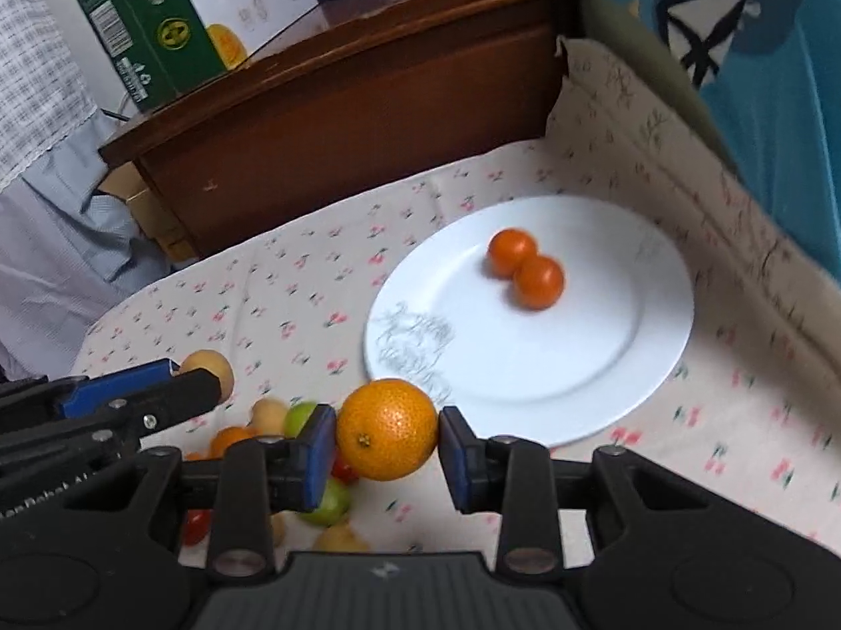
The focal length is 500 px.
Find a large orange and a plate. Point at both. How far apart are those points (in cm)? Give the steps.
Large orange: at (386, 429), depth ≈ 13.4 cm
Plate: at (591, 359), depth ≈ 25.6 cm
Offset in the image plane ≈ 11.4 cm
Depth offset = 25.6 - 13.4 = 12.2 cm
Distance = sqrt(offset in the image plane^2 + depth offset^2) = sqrt(11.4^2 + 12.2^2) = 16.7 cm
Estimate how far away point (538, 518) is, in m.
0.07
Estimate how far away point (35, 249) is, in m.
0.60
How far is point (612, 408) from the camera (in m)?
0.22
